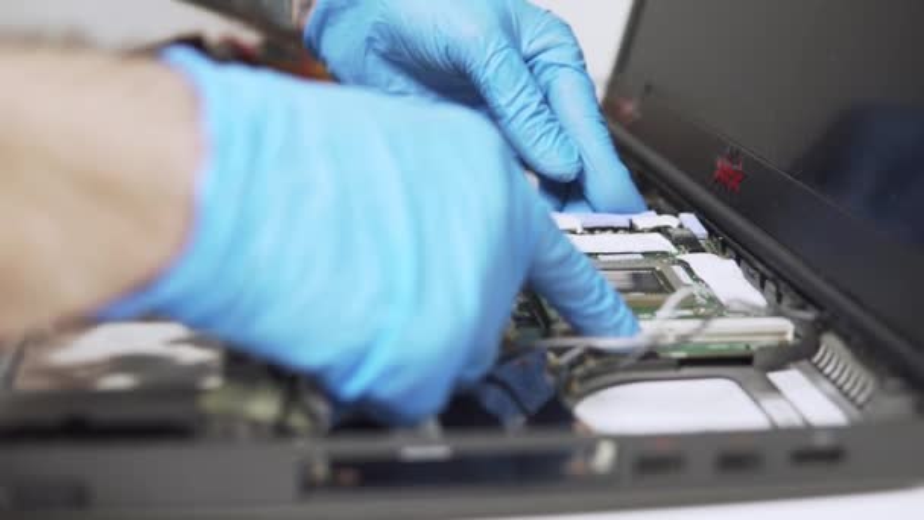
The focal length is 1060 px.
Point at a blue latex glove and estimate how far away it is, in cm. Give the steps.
Location: (363, 240)
Edges: (199, 186), (632, 327)
Span in the image = √((632 − 199)² + (327 − 186)²) = 455 px
Physical span ≈ 18.0 cm
Depth = focal length × physical span / span in the image = 1060 × 18.0 / 455 = 41.9 cm
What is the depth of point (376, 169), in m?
0.42
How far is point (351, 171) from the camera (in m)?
0.42
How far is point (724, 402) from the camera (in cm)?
52.2
